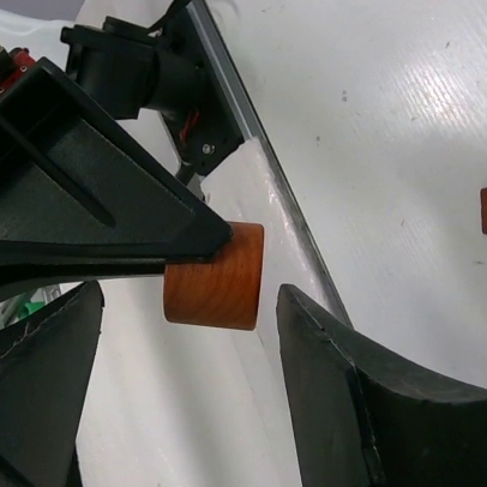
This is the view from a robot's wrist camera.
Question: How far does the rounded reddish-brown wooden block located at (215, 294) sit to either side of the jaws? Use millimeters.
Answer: 8 mm right

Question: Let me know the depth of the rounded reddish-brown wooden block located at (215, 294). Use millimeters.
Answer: About 144 mm

